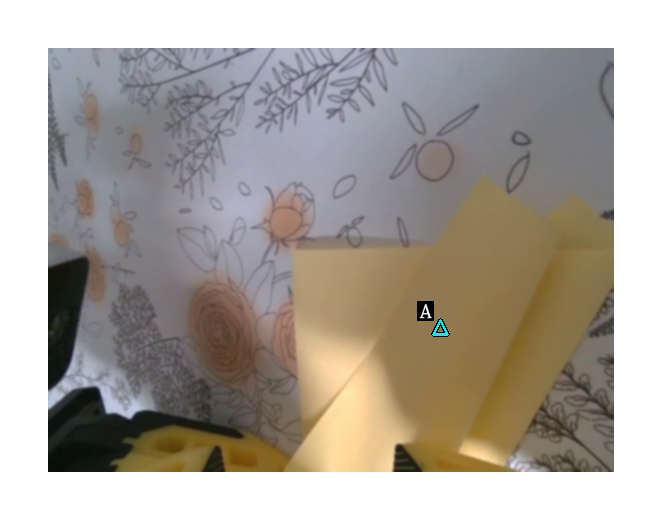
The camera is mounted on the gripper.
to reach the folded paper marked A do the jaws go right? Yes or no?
Yes.
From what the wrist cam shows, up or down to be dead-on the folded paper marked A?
Up.
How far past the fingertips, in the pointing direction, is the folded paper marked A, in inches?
0.7 inches.
